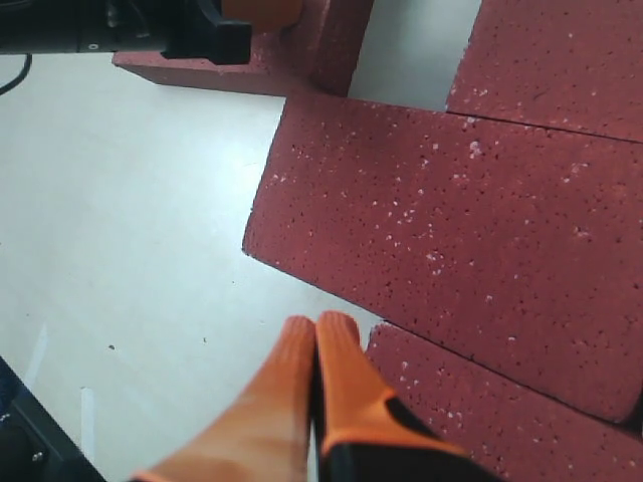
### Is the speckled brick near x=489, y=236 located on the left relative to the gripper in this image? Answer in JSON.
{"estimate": false}

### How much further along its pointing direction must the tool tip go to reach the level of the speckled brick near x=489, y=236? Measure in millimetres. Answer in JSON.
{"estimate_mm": 126}

